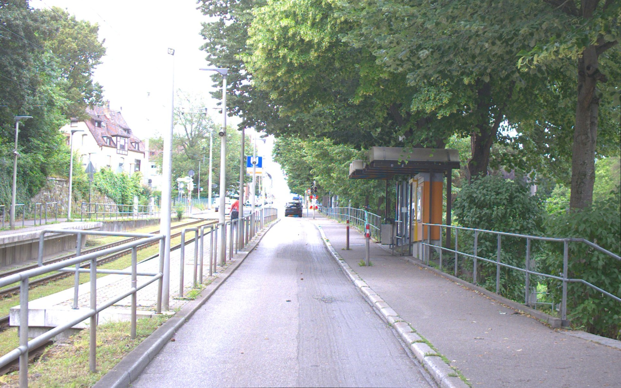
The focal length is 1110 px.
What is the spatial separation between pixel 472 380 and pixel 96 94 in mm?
73281

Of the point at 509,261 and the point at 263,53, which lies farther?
the point at 263,53

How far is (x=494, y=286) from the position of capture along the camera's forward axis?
20301 millimetres

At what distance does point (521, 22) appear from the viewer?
13.4 metres

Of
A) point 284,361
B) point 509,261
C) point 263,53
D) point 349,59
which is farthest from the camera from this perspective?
point 263,53

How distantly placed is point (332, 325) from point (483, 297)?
15.9 ft

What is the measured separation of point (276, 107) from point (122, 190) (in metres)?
48.0

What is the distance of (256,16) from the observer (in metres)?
28.6

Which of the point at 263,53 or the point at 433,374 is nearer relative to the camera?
the point at 433,374

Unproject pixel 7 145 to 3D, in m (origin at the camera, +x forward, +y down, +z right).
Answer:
(48.71, -1.93, -13.24)

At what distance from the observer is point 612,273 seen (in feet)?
42.4

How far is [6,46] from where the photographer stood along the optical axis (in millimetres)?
44502

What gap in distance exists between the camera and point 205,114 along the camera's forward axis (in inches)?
1614

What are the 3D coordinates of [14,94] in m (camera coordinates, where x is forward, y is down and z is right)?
(44.74, -3.83, -11.87)

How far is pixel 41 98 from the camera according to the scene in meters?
45.3

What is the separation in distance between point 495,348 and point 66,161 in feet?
159

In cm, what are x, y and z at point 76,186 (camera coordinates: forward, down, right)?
(6239, -23, -1308)

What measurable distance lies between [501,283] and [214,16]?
13.1 metres

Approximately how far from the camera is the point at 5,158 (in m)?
46.2

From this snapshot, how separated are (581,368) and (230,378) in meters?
2.81

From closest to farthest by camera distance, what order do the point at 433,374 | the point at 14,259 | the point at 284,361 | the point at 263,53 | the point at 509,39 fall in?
the point at 433,374, the point at 284,361, the point at 509,39, the point at 263,53, the point at 14,259

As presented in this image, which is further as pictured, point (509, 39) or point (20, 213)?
point (20, 213)

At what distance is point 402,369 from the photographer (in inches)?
375
